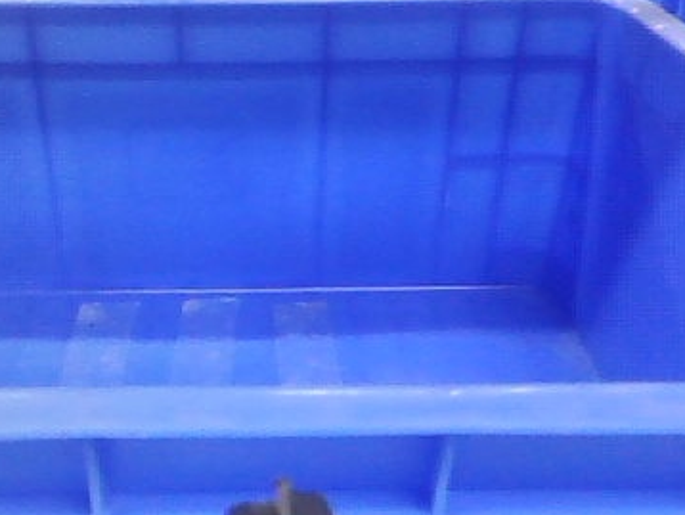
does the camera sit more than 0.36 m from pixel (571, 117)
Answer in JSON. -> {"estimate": true}
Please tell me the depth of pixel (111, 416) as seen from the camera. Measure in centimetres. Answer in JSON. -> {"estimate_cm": 16}
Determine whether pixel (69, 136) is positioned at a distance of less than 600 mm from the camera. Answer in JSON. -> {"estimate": true}
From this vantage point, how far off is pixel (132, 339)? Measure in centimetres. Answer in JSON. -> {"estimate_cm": 45}
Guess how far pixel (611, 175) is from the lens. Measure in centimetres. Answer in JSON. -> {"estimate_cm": 43}
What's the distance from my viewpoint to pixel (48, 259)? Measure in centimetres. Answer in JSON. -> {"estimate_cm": 47}
